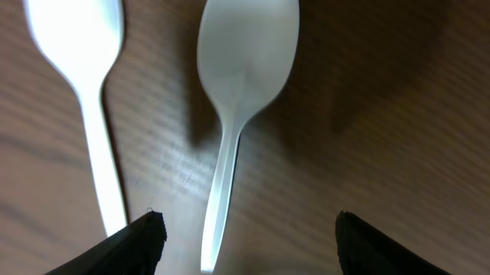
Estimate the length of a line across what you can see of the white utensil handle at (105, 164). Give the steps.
Physical size: about 1.2 cm
Edge pixels: (91, 168), (114, 163)
Size in the image = sqrt((114 - 91)^2 + (168 - 163)^2) = 24 px
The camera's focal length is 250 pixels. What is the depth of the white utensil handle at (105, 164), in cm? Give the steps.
Distance = focal length * physical size / size in the image = 250 * 1.2 / 24 = 12.5 cm
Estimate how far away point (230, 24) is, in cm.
9.5
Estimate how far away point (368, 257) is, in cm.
7.3
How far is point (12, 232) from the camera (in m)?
0.146
